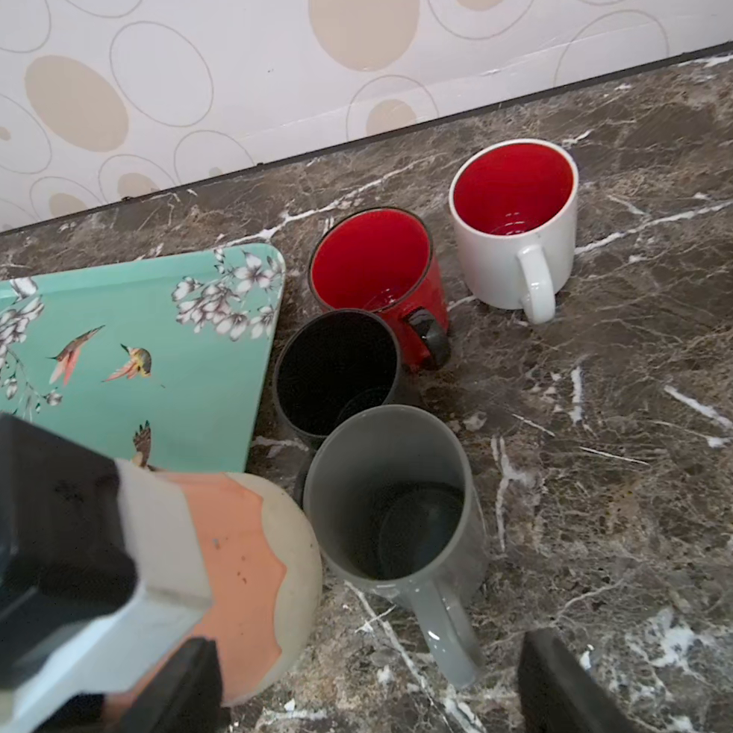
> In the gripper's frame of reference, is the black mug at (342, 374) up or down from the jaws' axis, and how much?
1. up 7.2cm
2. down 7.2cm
2
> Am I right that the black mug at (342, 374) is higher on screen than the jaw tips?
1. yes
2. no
1
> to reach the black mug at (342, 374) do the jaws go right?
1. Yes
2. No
2
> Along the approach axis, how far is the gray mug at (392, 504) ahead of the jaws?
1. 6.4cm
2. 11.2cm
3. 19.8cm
3
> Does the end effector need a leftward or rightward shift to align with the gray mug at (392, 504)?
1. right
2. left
1
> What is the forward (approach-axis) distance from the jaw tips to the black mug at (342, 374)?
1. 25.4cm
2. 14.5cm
1
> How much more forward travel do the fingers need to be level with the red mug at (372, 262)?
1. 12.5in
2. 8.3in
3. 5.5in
1
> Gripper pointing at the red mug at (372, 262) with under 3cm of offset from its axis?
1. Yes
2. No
1
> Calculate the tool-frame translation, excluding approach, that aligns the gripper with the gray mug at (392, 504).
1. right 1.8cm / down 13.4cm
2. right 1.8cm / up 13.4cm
1
